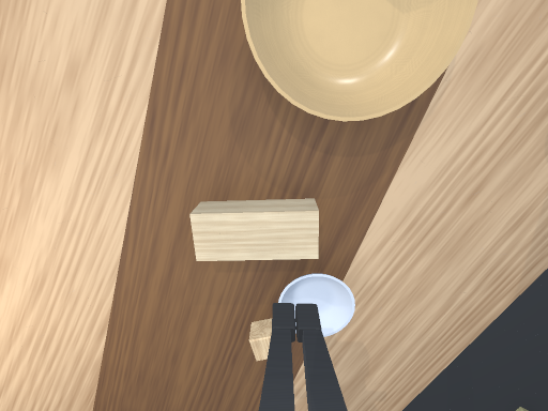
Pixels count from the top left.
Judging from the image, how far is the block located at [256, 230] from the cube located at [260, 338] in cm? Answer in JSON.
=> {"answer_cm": 13.4}
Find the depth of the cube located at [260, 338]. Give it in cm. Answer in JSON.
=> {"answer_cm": 30.8}
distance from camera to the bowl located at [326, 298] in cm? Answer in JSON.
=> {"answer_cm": 32.0}
